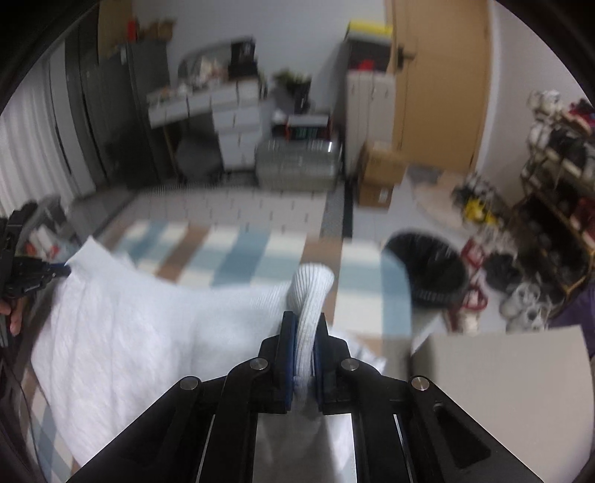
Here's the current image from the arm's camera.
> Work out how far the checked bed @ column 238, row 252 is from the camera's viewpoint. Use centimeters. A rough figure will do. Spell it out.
Thirty-eight centimetres
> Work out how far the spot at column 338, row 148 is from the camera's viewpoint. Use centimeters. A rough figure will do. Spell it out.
One hundred fourteen centimetres
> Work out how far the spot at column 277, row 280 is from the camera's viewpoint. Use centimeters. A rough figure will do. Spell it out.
Thirty-four centimetres
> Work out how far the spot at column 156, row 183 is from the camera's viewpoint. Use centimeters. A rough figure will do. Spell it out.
One hundred seventy-two centimetres
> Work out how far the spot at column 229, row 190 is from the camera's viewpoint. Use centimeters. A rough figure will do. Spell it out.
One hundred forty-nine centimetres
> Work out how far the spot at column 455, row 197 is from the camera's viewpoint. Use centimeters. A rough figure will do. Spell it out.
One hundred twenty-eight centimetres
